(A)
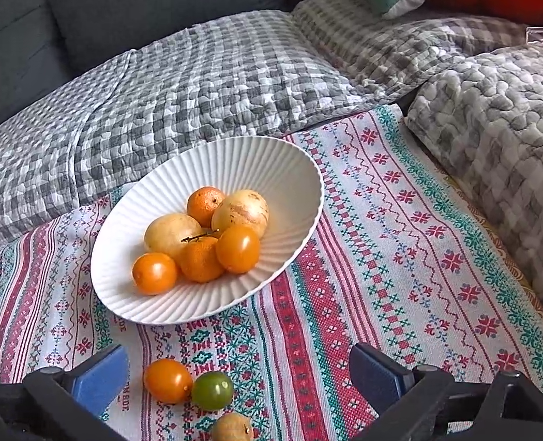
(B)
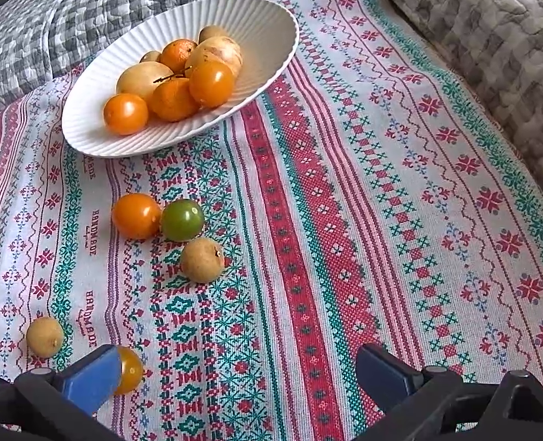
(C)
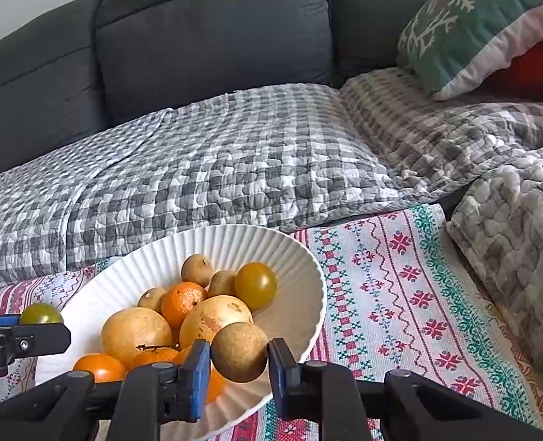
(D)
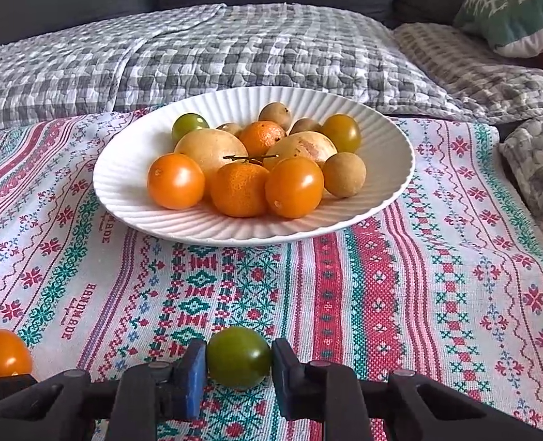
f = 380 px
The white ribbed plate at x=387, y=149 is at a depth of 0.250 meters.
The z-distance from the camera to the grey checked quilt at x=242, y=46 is 0.402 meters.
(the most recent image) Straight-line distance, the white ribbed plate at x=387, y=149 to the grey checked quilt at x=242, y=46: 0.238 meters.
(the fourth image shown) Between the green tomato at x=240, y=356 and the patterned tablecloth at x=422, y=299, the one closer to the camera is the green tomato.
